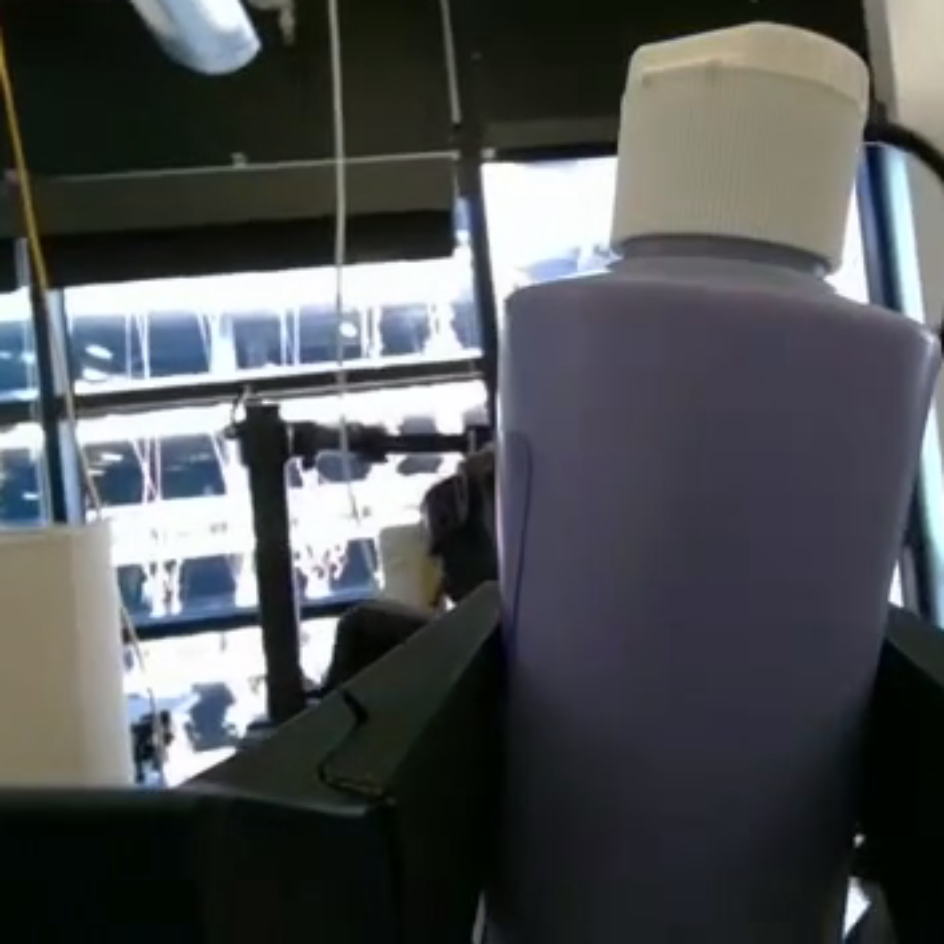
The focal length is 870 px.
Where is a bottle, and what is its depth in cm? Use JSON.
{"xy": [699, 517], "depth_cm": 7.7}
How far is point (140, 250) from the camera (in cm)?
294.6
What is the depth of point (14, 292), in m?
2.95
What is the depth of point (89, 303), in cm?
301.1
